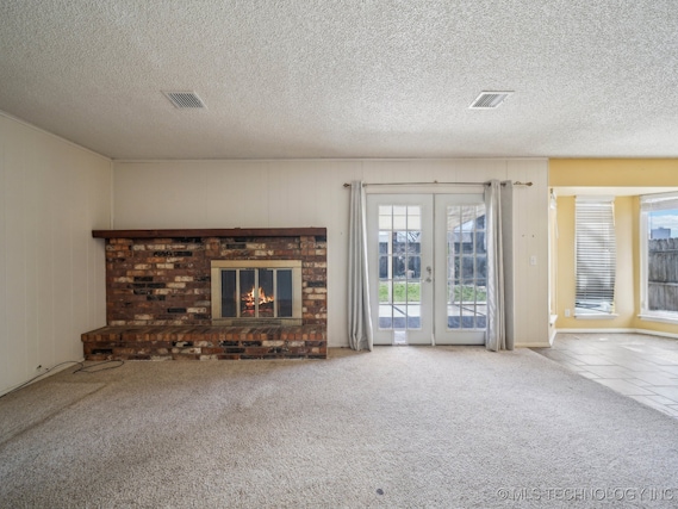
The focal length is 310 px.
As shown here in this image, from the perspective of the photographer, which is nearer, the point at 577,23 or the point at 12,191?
the point at 577,23

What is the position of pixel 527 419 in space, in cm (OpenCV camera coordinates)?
(144, 126, 243)

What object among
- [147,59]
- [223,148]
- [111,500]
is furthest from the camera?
[223,148]

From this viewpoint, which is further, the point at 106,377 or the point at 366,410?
the point at 106,377

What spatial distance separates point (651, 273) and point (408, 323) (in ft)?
13.3

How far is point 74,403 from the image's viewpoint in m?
2.61

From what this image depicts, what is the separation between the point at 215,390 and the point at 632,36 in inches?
157

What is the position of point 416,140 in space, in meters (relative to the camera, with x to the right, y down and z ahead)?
(0.87, -1.30, 3.56)

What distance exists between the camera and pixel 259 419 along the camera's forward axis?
7.84ft

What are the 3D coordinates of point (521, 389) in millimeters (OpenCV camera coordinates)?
(1705, 1263, 2964)

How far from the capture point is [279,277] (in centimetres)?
409

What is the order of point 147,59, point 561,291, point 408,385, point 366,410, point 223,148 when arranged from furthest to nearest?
point 561,291, point 223,148, point 408,385, point 366,410, point 147,59

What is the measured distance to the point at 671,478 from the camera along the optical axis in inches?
71.7

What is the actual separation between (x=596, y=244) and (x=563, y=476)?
4574 millimetres

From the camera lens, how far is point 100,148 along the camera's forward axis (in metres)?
3.71

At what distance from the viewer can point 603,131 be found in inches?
132

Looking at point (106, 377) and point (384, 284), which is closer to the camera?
point (106, 377)

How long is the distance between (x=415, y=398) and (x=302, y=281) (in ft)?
6.50

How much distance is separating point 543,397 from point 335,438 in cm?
194

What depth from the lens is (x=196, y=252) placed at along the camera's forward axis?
4.05m

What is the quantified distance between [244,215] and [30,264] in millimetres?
2240

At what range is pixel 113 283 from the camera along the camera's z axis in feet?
13.2

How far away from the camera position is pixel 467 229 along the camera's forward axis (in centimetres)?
434
